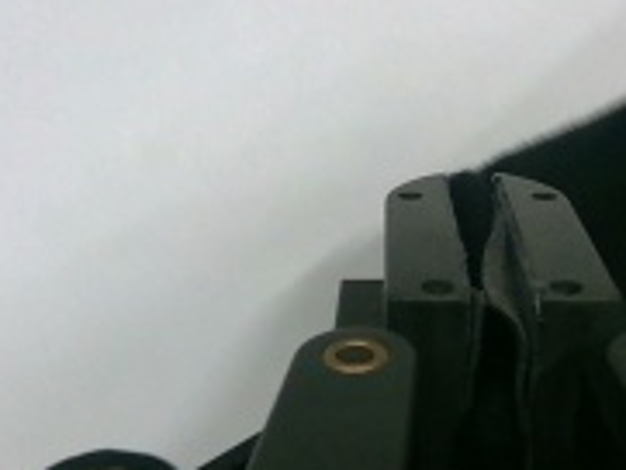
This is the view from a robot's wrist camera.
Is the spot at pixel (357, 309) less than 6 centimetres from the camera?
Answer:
no
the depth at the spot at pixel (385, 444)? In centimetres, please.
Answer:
The camera is 6.2 centimetres from the spot at pixel (385, 444).
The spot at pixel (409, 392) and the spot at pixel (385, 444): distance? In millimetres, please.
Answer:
Somewhere around 8 millimetres.
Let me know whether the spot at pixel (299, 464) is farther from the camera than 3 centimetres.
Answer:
yes
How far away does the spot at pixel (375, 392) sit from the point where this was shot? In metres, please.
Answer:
Somewhere near 0.069 metres.
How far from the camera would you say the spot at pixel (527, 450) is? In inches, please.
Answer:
Close to 3.3 inches.
